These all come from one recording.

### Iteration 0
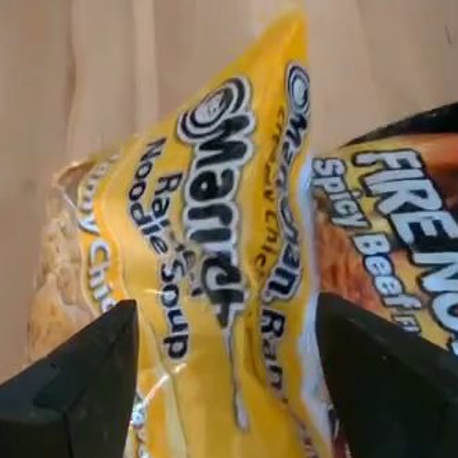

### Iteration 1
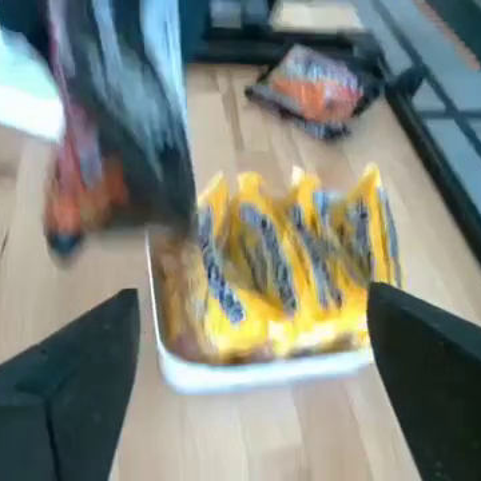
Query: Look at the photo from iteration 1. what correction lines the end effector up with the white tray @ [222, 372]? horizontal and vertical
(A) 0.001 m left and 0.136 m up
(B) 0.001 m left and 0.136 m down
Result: B
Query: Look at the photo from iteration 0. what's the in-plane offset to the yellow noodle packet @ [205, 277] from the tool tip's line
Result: 0.003 m left and 0.009 m up
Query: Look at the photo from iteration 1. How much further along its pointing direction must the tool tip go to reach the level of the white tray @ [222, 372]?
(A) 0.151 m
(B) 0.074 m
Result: A
